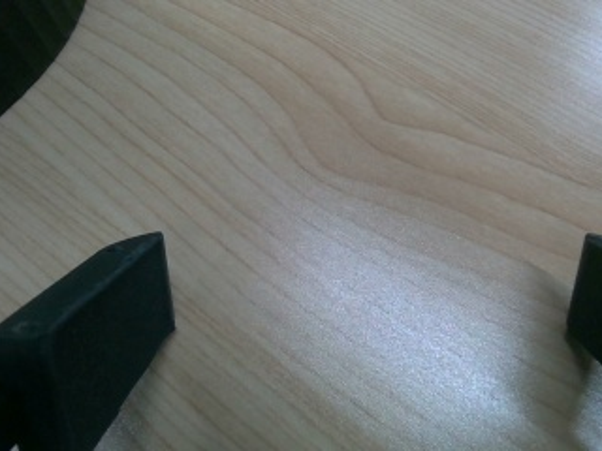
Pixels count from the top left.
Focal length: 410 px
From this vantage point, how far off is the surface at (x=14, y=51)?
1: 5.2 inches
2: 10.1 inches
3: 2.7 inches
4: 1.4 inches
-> 1
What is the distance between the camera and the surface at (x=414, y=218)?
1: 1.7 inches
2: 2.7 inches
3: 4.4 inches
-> 3
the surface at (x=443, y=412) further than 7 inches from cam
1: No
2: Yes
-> 1
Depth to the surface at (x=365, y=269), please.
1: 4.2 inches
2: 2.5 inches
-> 1
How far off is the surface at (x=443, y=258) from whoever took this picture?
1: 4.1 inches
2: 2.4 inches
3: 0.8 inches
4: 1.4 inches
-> 1
